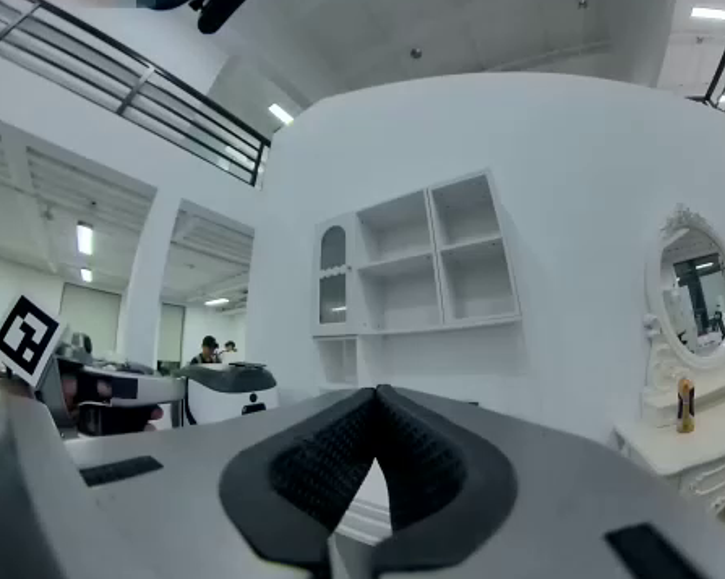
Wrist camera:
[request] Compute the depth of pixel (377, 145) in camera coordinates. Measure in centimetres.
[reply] 167.3 cm
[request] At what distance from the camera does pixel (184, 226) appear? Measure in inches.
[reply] 93.9 in
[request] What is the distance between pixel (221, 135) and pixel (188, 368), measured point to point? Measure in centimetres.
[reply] 262.2 cm
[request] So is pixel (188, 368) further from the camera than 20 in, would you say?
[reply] yes
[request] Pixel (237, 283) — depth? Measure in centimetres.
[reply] 435.6 cm
